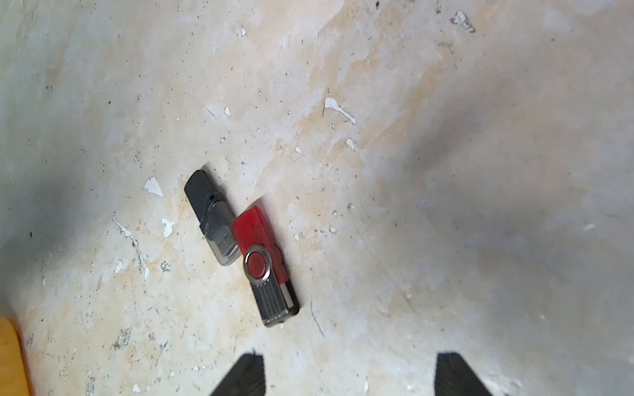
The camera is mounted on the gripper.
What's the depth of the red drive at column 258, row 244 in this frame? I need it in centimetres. Estimated at 17.5 cm.
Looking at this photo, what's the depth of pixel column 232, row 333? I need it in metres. Its depth is about 0.194 m.
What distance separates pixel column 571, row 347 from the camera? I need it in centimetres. Depth: 11.5 cm.
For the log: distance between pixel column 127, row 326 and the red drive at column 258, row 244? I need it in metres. approx 0.134 m
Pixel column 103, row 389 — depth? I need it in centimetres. That's 25.6 cm.
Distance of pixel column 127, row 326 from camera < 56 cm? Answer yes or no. Yes
